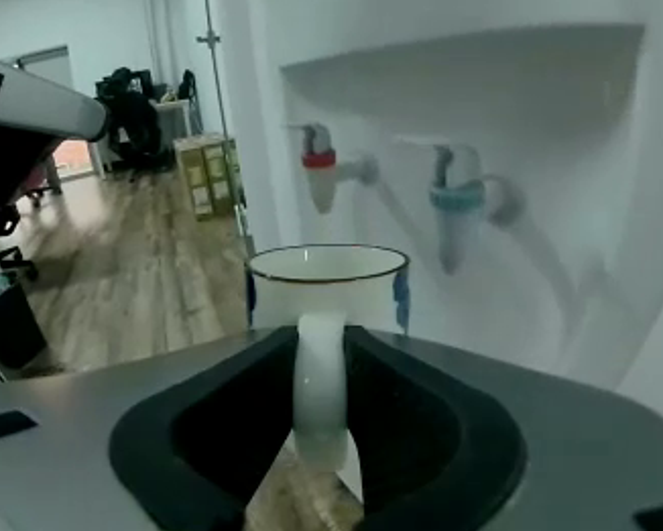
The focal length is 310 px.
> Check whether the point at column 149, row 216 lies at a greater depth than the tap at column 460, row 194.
yes
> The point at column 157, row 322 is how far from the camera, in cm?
108.2
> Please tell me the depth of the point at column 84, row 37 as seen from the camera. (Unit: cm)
243.7
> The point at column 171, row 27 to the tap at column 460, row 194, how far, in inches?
178.3
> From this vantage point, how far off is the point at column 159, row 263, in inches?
56.6
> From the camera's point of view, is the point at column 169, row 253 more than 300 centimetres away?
no
